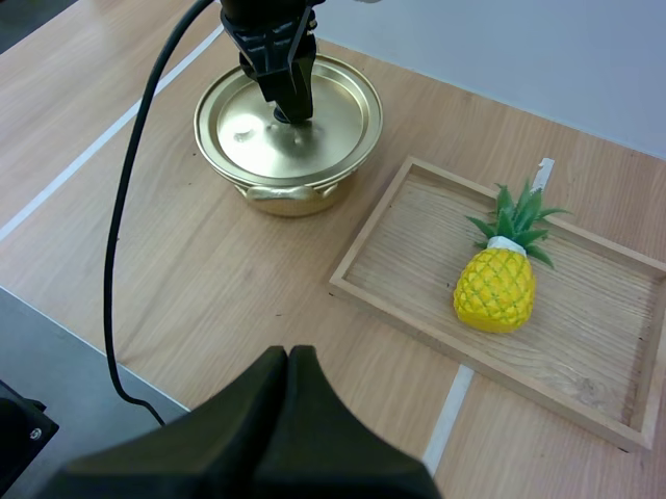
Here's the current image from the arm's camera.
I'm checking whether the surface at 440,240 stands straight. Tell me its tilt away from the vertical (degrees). 90°
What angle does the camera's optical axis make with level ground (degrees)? 62°
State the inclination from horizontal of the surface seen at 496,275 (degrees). 16°
